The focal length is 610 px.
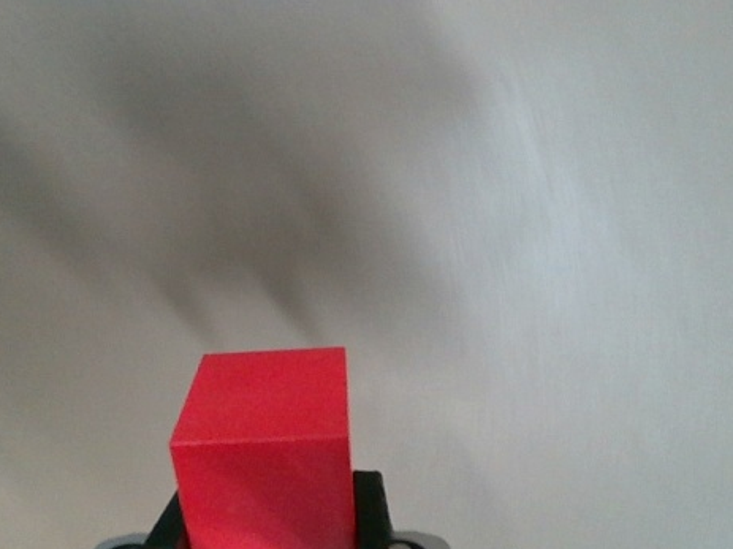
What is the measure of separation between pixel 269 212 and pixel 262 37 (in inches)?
2.39

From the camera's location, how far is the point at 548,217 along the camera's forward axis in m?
0.217

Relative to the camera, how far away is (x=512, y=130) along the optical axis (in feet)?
0.690

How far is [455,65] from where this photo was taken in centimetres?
20.6

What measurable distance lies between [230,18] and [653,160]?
0.150 m

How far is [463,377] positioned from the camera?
23.4cm

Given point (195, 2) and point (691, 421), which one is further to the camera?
point (691, 421)

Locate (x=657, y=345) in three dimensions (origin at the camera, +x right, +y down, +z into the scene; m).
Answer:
(0.104, 0.026, 0.225)

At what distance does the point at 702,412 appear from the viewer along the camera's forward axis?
0.230 m

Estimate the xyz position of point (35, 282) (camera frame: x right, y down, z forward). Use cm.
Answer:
(-13.4, 0.3, 23.7)

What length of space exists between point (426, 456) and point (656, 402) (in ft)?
0.285

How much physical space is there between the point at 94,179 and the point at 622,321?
0.201 m

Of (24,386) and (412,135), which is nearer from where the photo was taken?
(412,135)

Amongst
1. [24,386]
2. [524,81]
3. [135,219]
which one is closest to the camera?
[524,81]

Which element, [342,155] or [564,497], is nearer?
[342,155]

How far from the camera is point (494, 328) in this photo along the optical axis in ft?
0.749

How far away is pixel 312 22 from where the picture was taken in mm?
206

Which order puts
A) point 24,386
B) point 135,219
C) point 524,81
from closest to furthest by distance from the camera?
1. point 524,81
2. point 135,219
3. point 24,386

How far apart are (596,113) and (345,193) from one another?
87 mm

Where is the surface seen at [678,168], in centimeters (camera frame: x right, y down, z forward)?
(10.3, -3.5, 21.0)

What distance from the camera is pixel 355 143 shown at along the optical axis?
215 millimetres

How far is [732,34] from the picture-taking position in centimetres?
19.9

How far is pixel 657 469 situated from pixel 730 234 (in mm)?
91
